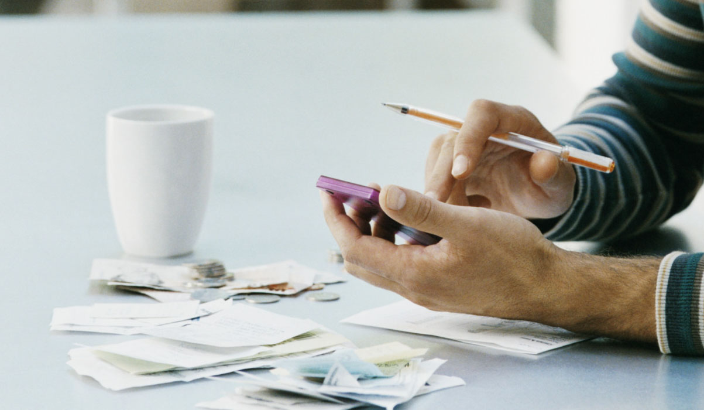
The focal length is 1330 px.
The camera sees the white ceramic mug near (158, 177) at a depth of 94.1 cm.
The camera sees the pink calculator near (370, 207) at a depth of 80.4 cm.
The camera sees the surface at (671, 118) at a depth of 105.7 cm.
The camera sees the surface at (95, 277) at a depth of 88.7 cm.
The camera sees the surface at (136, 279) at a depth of 88.7 cm.
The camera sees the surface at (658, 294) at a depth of 80.2 cm.
